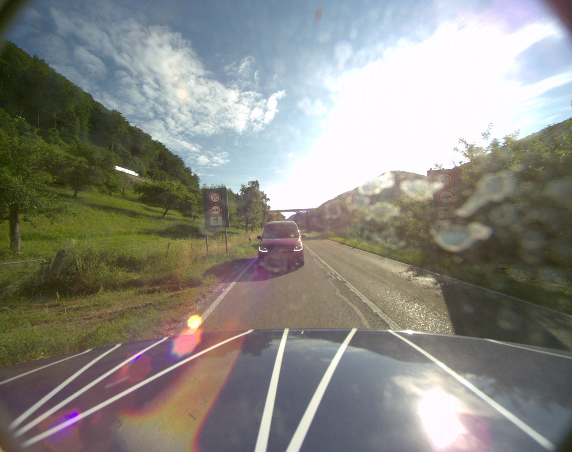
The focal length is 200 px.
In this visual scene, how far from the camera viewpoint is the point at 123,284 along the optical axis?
5856mm

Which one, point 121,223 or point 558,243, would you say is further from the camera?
point 121,223

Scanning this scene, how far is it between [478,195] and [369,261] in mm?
5518

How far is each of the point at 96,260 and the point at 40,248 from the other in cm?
868

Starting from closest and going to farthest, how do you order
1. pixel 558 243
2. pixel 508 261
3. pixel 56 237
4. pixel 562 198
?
pixel 562 198, pixel 558 243, pixel 508 261, pixel 56 237

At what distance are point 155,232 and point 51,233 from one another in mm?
8237

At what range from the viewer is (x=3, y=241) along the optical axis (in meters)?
10.2

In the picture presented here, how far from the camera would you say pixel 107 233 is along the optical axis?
1615cm

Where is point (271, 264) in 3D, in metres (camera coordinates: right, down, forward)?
(-0.52, 1.25, 6.87)

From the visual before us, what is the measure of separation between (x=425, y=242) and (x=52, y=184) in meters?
18.4

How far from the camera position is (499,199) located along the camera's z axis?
8.45 m

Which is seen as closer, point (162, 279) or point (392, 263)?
point (162, 279)

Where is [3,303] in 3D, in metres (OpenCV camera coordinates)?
(-6.39, 1.70, 4.52)

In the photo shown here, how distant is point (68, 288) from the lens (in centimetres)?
539

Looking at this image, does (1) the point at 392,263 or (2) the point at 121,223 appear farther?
(2) the point at 121,223

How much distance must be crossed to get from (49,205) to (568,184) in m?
18.5

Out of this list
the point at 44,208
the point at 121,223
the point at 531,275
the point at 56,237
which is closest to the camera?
the point at 531,275

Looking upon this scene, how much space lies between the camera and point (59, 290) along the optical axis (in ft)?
17.2

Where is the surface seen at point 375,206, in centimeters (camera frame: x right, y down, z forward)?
(1853, -445, 4198)

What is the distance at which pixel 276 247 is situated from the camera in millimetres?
7174

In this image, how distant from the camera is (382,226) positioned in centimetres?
1919

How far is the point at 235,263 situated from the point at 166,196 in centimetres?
2790

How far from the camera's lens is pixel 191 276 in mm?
6390
